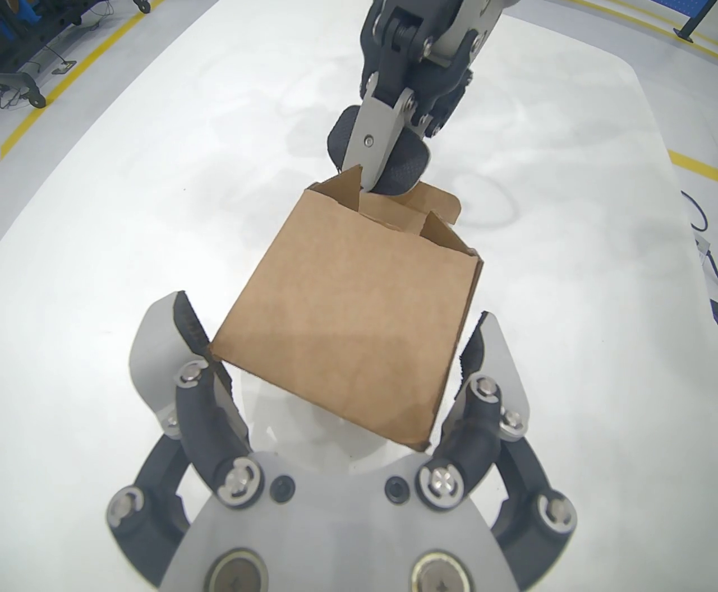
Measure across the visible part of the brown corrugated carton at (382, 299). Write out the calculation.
Physical size ≈ 8.1 cm
Opposite edges: (269, 246), (459, 335)
Apparent size = √((459 − 269)² + (335 − 246)²) = 210 px
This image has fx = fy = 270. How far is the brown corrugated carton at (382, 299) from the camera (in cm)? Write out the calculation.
Distance = focal length × physical size / apparent size = 270 × 8.1 / 210 = 10.4 cm
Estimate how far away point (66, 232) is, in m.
0.194
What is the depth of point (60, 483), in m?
0.135
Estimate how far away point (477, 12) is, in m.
0.094
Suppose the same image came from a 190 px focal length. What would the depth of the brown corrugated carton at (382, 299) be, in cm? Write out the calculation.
Distance = focal length × physical size / apparent size = 190 × 8.1 / 210 = 7.3 cm
